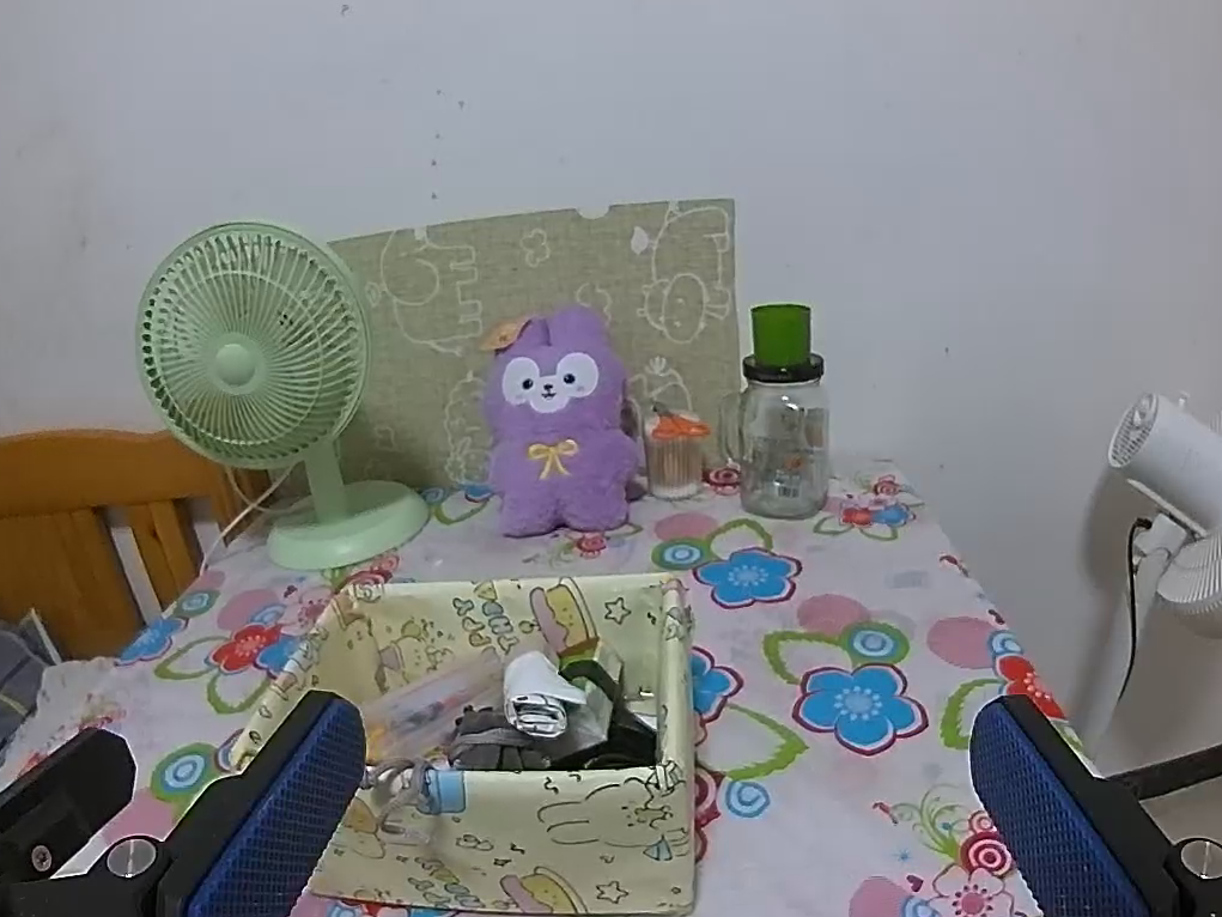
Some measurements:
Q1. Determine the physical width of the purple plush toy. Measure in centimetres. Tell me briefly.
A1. My estimate is 12.4 cm.

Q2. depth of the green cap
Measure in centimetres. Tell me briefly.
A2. 60.5 cm from the camera.

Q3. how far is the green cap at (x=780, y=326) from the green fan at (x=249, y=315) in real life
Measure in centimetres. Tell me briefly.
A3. I'd say 43.6 cm.

